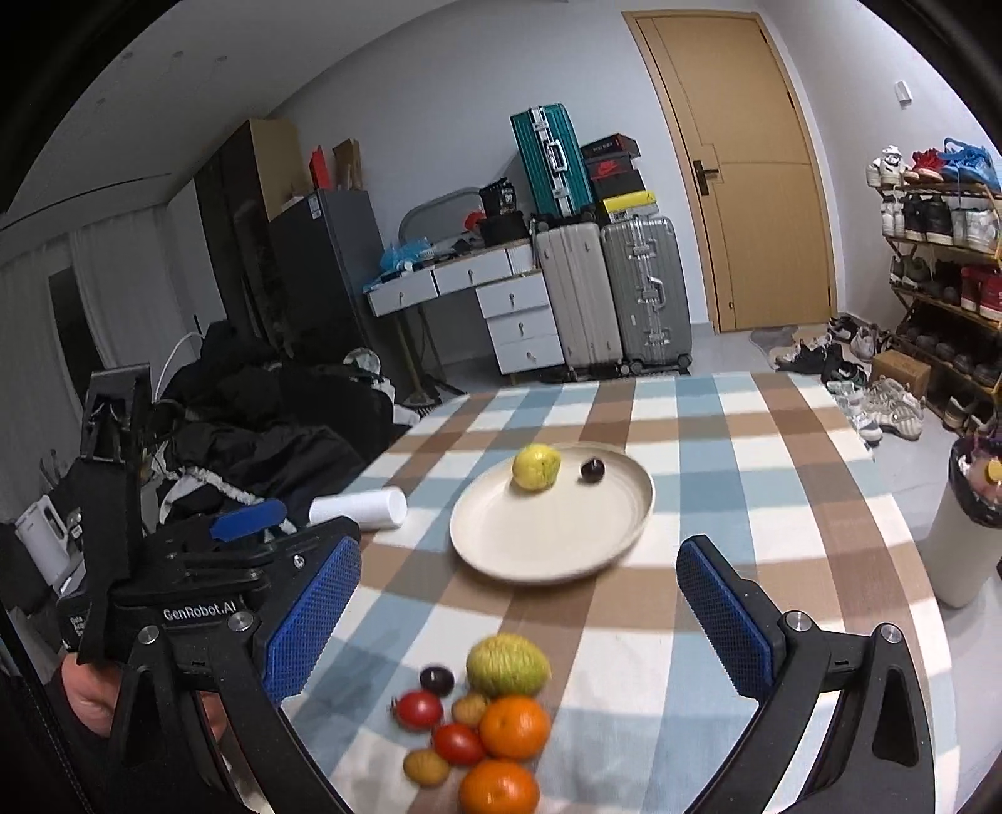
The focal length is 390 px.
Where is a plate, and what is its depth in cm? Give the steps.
Pixel: (565, 532)
Edge pixels: (452, 542), (654, 487)
Size in the image = √((654 - 452)² + (542 - 487)²) = 209 px
True size ≈ 20.5 cm
Distance from the camera = focal length × true size / size in the image = 390 × 20.5 / 209 = 38.3 cm
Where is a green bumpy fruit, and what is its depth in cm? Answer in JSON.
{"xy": [506, 662], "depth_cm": 20.8}
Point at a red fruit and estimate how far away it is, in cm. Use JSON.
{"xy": [415, 710], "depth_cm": 20.0}
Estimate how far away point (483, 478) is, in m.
0.443
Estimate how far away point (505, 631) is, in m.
0.277
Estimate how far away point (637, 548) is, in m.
0.322
